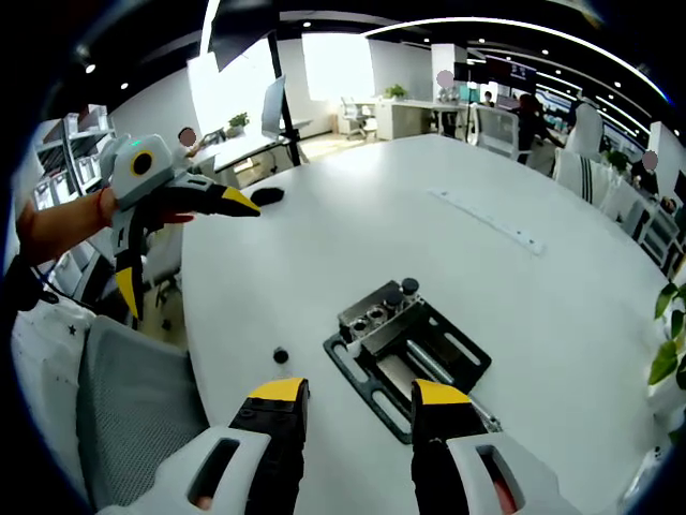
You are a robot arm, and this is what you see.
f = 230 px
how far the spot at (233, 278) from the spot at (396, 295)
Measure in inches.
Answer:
Roughly 11.2 in in a straight line.
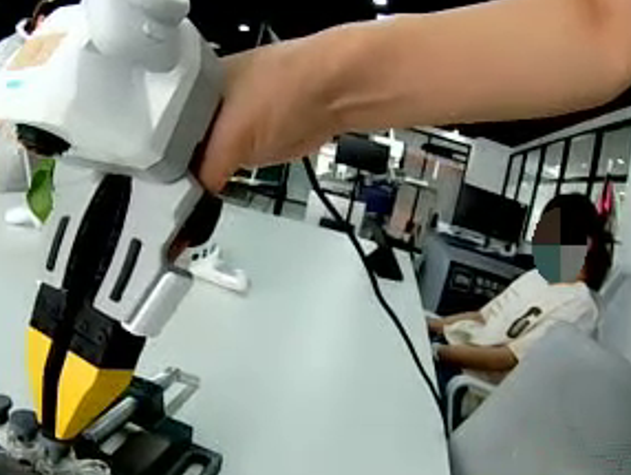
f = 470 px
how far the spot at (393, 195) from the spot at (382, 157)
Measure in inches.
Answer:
Roughly 25.6 in in a straight line.
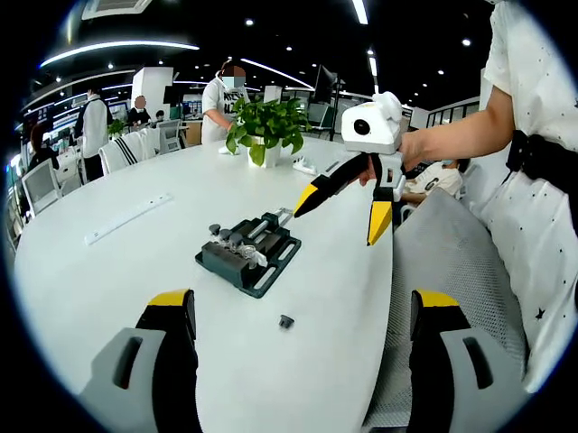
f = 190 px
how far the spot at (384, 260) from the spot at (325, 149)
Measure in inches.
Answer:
Roughly 43.1 in in a straight line.
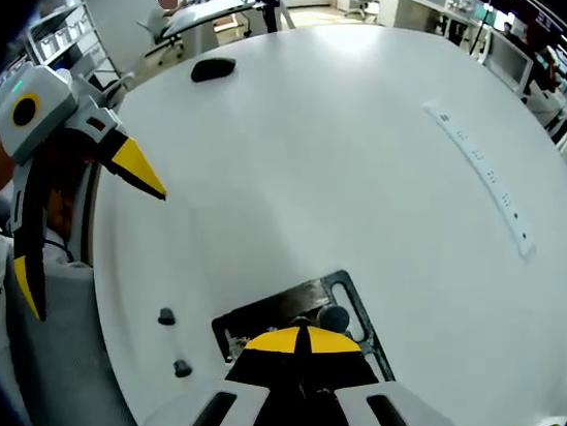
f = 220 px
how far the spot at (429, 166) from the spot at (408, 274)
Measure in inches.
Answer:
Roughly 5.8 in in a straight line.
